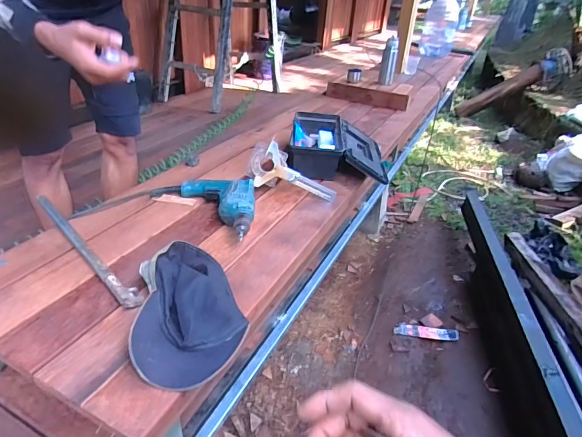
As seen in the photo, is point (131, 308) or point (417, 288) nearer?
point (131, 308)

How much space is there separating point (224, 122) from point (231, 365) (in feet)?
5.02

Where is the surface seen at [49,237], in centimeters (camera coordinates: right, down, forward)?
(-45.1, 3.5, 74.1)

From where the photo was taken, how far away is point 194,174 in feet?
3.31

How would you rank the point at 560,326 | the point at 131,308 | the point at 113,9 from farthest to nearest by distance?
the point at 560,326 > the point at 113,9 > the point at 131,308

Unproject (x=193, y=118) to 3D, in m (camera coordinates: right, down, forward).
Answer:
(-0.588, -0.601, 2.387)

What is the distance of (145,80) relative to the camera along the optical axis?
7.472 ft

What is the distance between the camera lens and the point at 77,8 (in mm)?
920

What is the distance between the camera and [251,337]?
1.10 m

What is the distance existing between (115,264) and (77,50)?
34.6cm

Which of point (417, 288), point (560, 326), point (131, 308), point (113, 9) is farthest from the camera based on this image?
point (417, 288)

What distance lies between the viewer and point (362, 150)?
3.677ft

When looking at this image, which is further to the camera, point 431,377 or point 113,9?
point 431,377

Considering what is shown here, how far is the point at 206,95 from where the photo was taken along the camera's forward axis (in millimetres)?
2706

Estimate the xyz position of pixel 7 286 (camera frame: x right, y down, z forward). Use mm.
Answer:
(-453, 108, 634)

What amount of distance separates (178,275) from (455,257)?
2.21 metres

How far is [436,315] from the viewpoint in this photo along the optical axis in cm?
204.4

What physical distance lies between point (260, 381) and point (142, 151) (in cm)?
126.3

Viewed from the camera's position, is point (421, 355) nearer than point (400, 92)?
No

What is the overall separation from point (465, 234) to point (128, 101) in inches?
87.51

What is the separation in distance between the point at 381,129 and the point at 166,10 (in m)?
1.76

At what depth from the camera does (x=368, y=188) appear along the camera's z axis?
1747 millimetres

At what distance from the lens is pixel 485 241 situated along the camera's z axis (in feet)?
6.78
